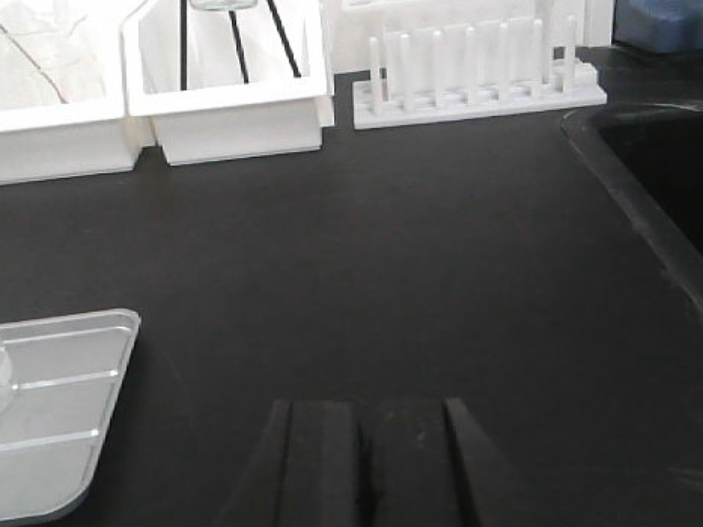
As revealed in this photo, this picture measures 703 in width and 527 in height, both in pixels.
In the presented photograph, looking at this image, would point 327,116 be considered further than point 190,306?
Yes

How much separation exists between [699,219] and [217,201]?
42.2cm

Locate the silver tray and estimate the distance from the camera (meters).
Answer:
(29, 461), 0.341 meters

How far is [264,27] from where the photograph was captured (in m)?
0.733

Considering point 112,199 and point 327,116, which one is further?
point 327,116

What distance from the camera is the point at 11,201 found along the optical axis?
0.600 m

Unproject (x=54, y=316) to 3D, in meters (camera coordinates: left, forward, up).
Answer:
(0.176, 0.449, -0.032)

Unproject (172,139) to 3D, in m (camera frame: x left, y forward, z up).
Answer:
(0.147, 0.613, 0.102)

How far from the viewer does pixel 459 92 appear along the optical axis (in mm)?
666

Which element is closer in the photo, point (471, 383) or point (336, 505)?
point (336, 505)

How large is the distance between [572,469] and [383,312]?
14.4 cm

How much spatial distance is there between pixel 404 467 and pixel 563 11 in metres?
0.759

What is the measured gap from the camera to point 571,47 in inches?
24.99

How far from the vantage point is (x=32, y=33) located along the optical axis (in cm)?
71.9

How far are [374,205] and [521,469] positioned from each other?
25.7 cm

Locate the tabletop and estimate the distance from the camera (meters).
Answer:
(413, 265), 0.457 meters

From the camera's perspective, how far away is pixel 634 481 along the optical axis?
304mm

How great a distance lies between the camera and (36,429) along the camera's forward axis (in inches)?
14.14

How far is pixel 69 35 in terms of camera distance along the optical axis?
73.2 centimetres
